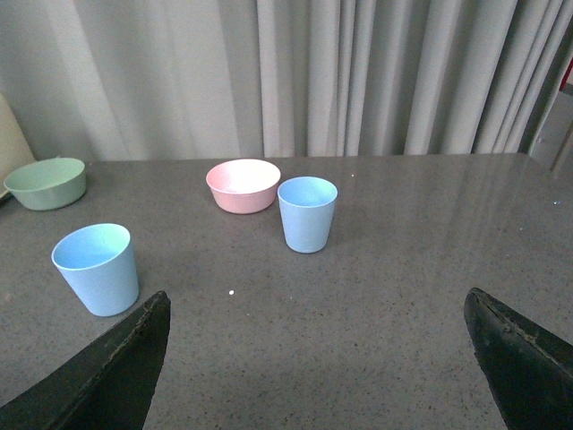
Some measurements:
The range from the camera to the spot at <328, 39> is 60.5 centimeters.
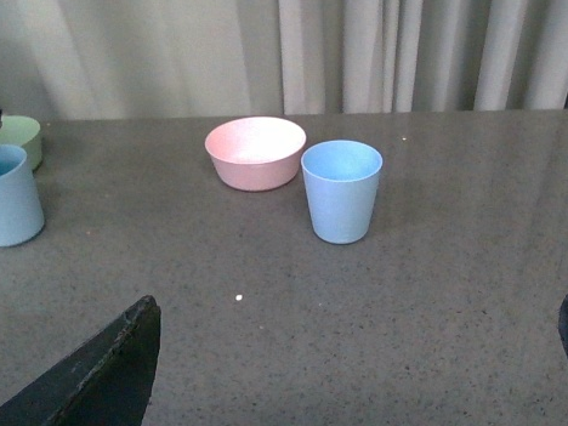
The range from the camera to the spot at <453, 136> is 66.3 centimeters.
